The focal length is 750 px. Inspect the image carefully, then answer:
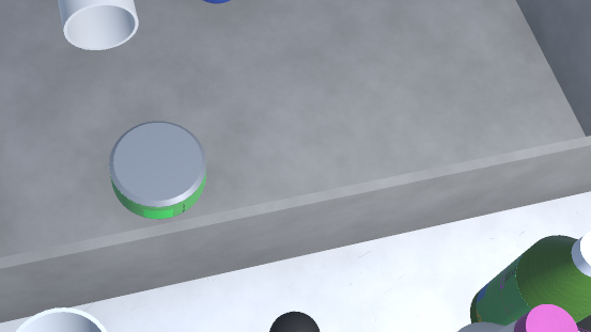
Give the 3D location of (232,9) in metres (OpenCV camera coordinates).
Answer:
(-0.066, -0.164, 0.781)

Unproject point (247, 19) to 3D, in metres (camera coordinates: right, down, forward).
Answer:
(-0.050, -0.152, 0.777)

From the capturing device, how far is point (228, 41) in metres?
0.762

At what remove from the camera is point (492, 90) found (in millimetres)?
779

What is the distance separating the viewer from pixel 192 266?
2.013ft

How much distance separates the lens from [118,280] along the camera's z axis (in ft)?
1.946

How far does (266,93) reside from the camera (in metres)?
0.740

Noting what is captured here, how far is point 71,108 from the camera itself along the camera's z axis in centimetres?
70.1

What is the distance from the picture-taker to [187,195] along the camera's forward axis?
64.3 cm

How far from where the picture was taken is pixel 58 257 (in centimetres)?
51.8

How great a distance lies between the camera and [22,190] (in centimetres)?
65.7
